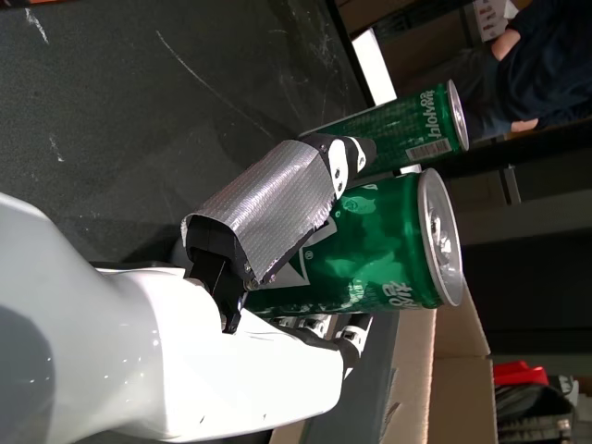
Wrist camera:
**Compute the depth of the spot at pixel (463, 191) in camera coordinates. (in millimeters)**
1904 millimeters.

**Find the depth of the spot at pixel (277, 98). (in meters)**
0.311 meters.

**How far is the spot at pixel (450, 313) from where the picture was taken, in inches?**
14.9 inches.

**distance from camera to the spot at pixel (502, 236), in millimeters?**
1936 millimeters.

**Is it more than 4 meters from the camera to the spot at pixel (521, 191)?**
Nope.

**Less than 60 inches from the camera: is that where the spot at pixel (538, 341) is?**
Nope.

